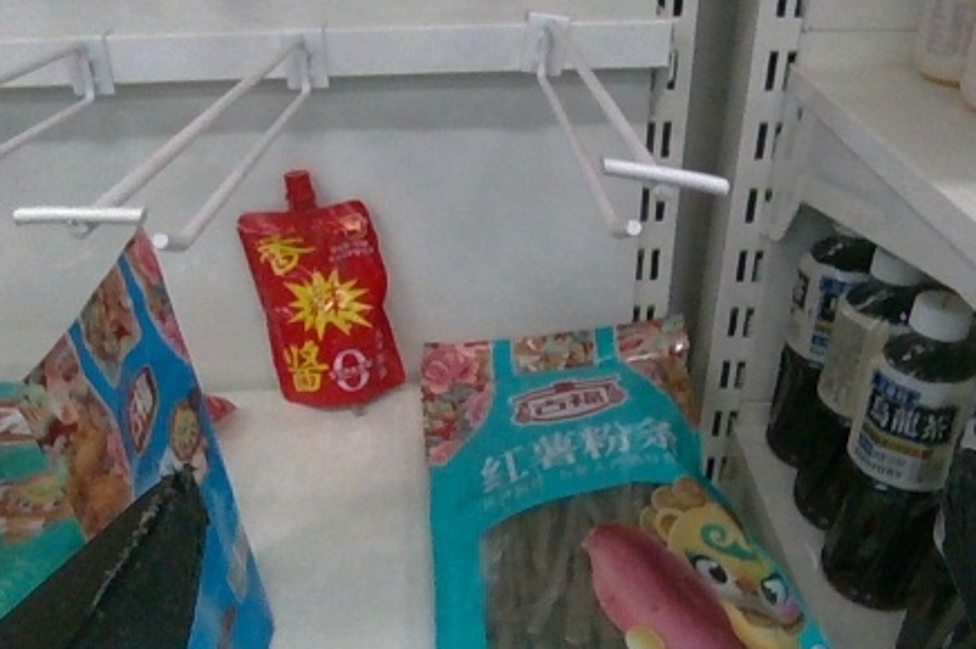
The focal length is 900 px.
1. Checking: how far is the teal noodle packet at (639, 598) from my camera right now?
roughly 44.5 centimeters
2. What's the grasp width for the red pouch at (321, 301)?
roughly 9.2 centimeters
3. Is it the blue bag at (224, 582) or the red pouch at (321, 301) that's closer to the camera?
the blue bag
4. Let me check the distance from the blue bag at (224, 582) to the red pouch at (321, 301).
roughly 24.5 centimeters
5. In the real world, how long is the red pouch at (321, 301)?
roughly 17.7 centimeters
